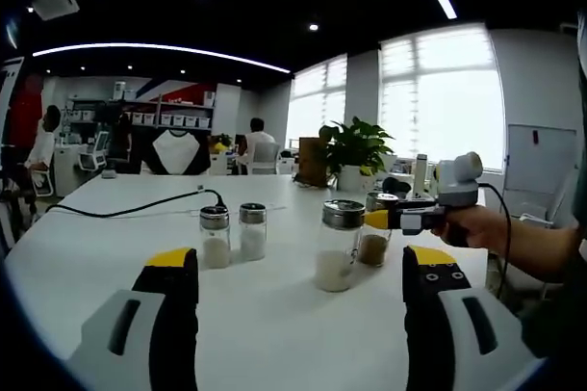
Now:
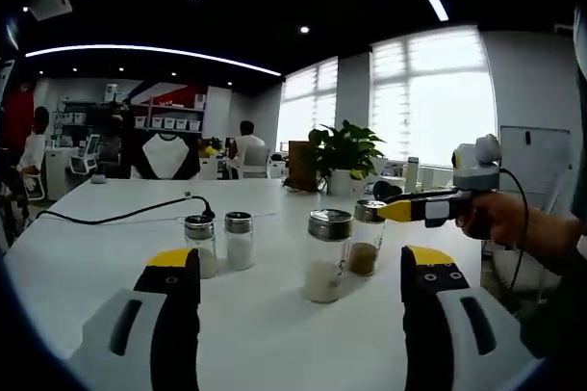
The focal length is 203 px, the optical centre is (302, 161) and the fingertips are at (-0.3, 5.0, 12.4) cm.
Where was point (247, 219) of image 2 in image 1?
[262, 210]
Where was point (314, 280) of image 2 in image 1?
[325, 270]
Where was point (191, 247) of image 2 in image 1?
[206, 236]
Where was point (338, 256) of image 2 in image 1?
[350, 245]
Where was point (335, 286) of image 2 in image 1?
[347, 275]
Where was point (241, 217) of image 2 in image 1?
[255, 208]
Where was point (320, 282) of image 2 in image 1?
[332, 271]
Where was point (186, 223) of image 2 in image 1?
[202, 214]
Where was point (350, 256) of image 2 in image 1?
[361, 247]
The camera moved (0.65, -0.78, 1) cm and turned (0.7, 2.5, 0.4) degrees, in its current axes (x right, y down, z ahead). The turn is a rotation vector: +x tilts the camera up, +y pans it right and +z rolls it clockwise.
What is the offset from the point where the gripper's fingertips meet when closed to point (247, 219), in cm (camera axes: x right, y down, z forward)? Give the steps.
Same point in image 1: (262, 210)
Lens distortion: small
With the camera's turn undone = (262, 210) rotated by (-0.7, -2.5, -0.4) degrees = (253, 213)
Shift in x = 253 - 247 = 6 px, too small to triangulate
Depth ≈ 28.9 cm
Right of the camera ≈ -8.2 cm
Down from the camera ≈ 8.7 cm
Offset = (right, down, depth) - fingertips = (-8.2, 8.7, 28.9) - (-0.3, 5.0, 12.4) = (-7.9, 3.7, 16.5) cm
Is that point where the fingertips would close? no
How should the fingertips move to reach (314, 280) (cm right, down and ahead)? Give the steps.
Same point in image 1: (325, 270)
Lens distortion: too large to triangulate
Depth ≈ 22.0 cm
Right of the camera ≈ 1.5 cm
Down from the camera ≈ 14.8 cm
Offset = (right, down, depth) - fingertips = (1.5, 14.8, 22.0) - (-0.3, 5.0, 12.4) = (1.8, 9.8, 9.6) cm
Is that point where the fingertips would close? no
